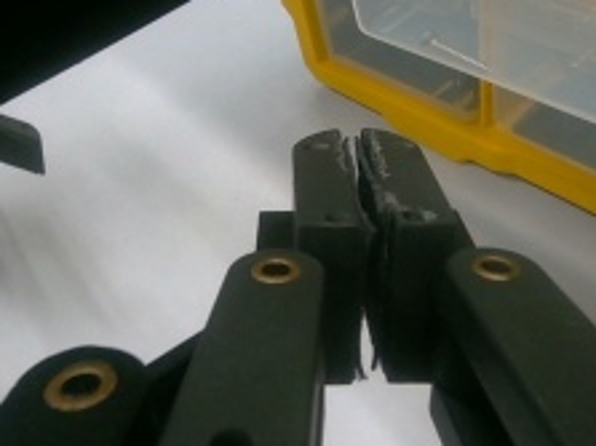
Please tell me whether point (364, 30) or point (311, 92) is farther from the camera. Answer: Point (311, 92)
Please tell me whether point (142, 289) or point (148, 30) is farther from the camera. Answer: Point (148, 30)
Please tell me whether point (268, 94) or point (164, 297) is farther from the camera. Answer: Point (268, 94)
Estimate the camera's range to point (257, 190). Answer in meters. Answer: 0.335m
